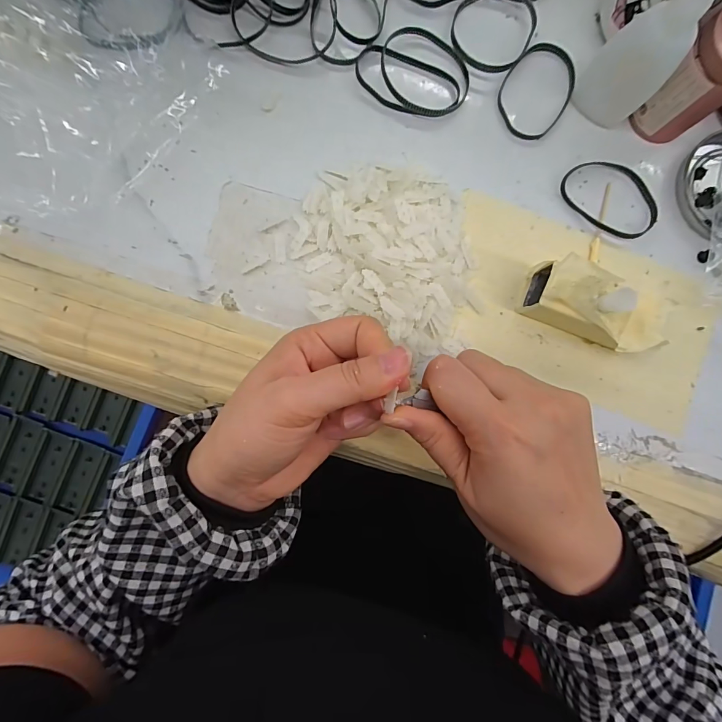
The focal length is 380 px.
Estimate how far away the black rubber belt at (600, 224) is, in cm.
26.7
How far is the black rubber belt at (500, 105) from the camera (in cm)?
26.5
